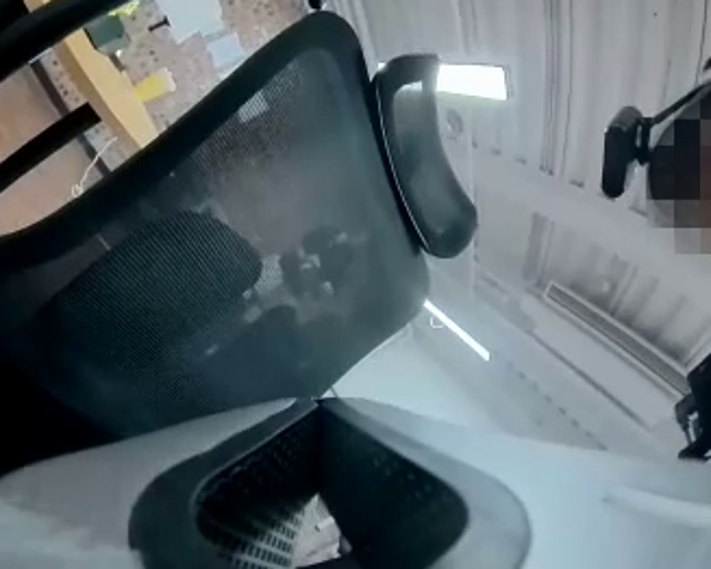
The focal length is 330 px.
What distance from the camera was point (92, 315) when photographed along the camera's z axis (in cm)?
24.9

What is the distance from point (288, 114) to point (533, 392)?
410.1cm

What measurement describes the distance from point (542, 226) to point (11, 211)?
3.210 m

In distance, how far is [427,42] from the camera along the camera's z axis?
6.346ft

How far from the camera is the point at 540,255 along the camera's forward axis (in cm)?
257.8

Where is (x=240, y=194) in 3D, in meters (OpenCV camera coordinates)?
(-0.117, -0.091, 0.310)

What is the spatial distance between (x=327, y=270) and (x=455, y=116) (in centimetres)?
199.7

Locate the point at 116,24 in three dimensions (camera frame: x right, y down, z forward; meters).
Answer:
(-0.481, -0.521, 0.432)

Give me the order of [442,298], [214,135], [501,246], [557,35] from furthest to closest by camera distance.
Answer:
[442,298], [501,246], [557,35], [214,135]

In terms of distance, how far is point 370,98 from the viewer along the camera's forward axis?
387 mm

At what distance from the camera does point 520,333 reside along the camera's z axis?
10.027ft

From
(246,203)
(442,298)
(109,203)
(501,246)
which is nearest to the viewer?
(109,203)

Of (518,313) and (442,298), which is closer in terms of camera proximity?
(518,313)

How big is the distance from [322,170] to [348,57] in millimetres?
146

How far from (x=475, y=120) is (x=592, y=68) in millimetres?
991

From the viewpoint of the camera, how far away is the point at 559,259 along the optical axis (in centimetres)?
244.2

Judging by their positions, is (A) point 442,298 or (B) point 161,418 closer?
(B) point 161,418

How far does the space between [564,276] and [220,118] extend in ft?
9.440

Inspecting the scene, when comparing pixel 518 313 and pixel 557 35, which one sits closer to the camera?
pixel 557 35

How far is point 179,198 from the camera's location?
264 millimetres

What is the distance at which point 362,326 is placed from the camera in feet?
1.678

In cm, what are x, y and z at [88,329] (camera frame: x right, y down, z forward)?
(-24.8, 5.1, 25.2)

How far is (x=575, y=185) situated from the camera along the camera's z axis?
6.457 ft
